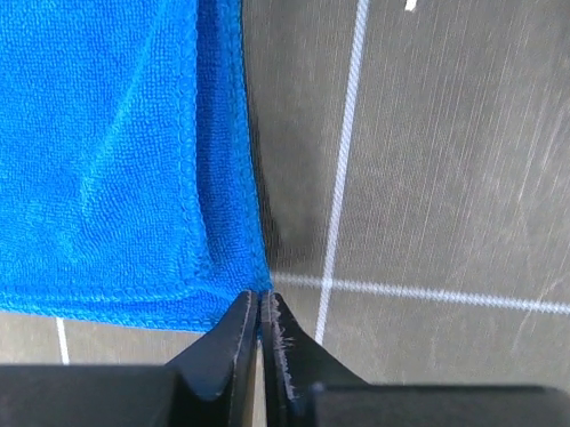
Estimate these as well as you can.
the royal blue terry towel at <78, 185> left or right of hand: left
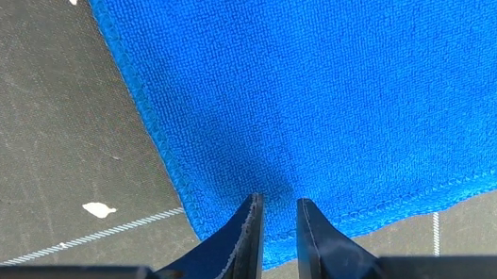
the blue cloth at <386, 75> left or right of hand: right
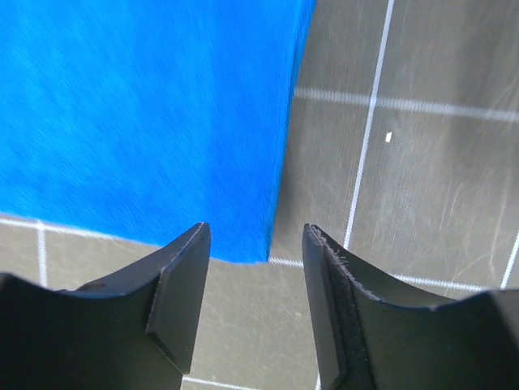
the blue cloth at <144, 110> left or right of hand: left
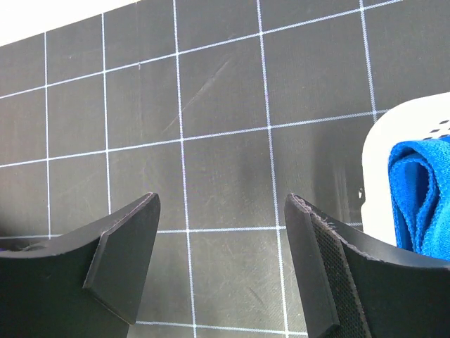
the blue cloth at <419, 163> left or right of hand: right
